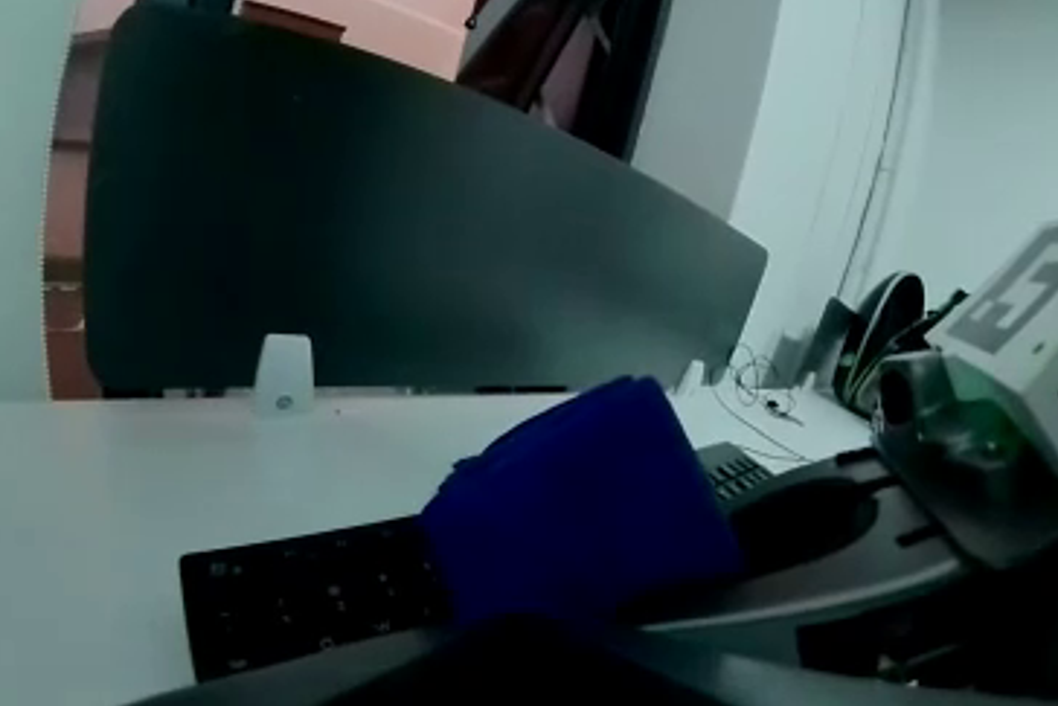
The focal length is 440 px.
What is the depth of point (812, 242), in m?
0.967
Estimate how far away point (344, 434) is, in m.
0.302
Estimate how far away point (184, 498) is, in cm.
20.0
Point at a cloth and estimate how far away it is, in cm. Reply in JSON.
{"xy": [588, 501], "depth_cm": 12.6}
